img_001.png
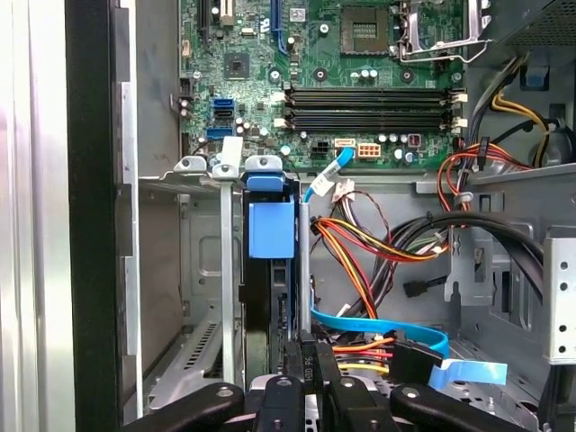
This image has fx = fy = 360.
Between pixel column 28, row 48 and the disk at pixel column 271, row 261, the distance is 0.320 meters.
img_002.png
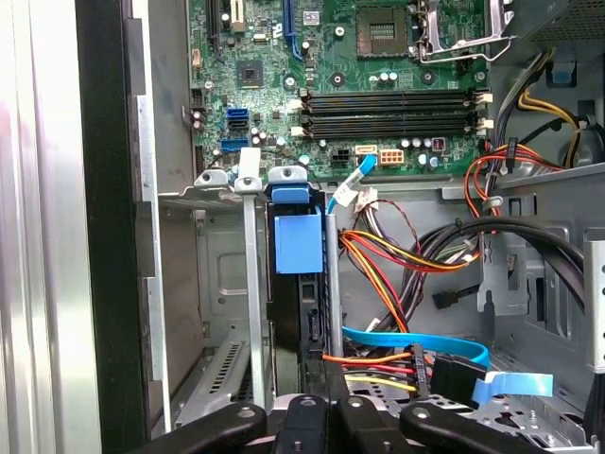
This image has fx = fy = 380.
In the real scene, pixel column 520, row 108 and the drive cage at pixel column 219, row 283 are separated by 0.281 meters, point to point.
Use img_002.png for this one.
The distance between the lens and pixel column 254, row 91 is 0.305 meters.
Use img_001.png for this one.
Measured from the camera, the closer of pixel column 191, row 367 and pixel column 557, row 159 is pixel column 191, row 367.
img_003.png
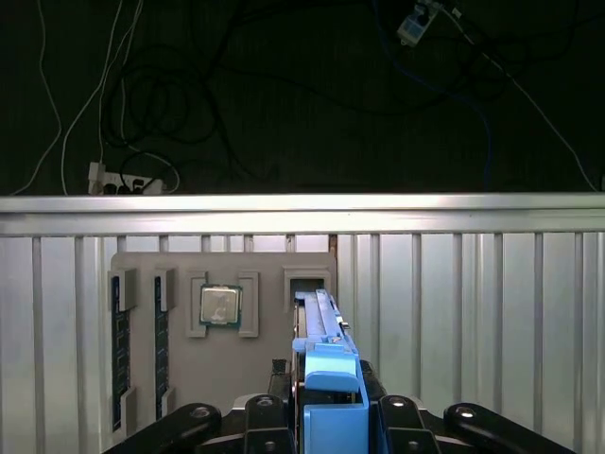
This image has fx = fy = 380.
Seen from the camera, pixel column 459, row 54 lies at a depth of 1.188 meters.
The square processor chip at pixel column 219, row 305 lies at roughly 0.331 meters from the camera.
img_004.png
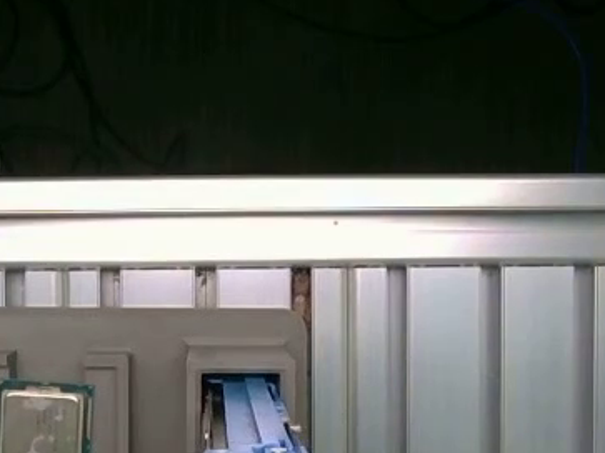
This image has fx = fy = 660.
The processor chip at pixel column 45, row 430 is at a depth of 0.241 meters.
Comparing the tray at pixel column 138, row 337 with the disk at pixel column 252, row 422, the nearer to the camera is the disk.
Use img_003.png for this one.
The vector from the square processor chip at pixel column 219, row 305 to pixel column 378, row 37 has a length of 1.138 meters.
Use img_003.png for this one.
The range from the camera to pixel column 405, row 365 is 0.355 meters.
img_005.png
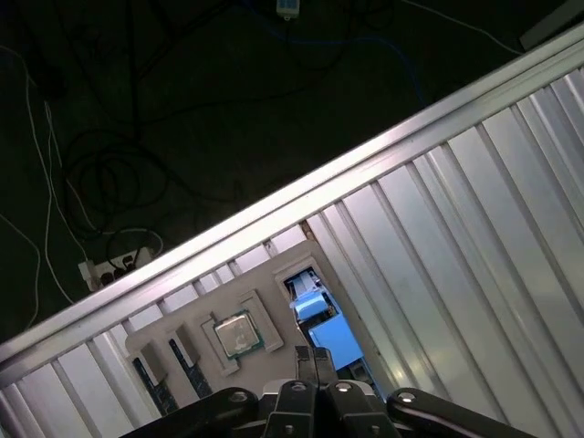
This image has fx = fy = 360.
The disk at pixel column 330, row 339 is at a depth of 0.194 meters.
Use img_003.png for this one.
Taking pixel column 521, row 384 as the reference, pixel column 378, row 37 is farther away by 0.826 meters.
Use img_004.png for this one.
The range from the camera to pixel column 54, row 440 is 0.241 meters.
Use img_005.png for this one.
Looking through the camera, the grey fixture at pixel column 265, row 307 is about 0.341 meters away.
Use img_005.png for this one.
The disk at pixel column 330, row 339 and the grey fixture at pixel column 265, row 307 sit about 0.156 meters from each other.
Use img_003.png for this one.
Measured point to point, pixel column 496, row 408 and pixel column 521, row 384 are 0.034 meters apart.
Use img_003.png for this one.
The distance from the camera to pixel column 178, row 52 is 1.173 meters.
